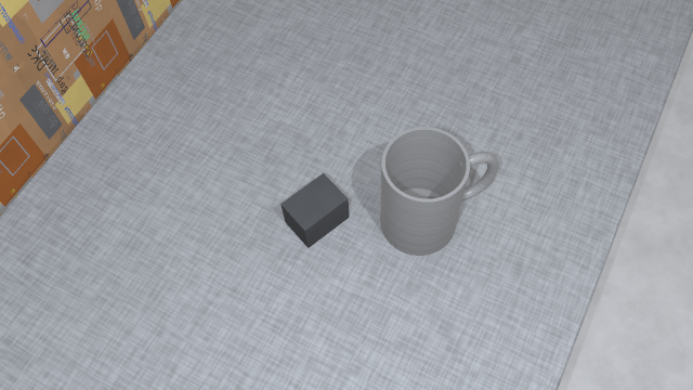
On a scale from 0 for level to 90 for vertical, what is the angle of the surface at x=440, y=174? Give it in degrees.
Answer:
90
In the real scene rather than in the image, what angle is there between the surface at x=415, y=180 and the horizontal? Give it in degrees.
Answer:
90
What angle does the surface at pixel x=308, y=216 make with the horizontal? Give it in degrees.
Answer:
0
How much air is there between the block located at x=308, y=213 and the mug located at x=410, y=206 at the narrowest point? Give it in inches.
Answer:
1.2
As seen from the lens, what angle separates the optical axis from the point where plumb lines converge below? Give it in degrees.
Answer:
29
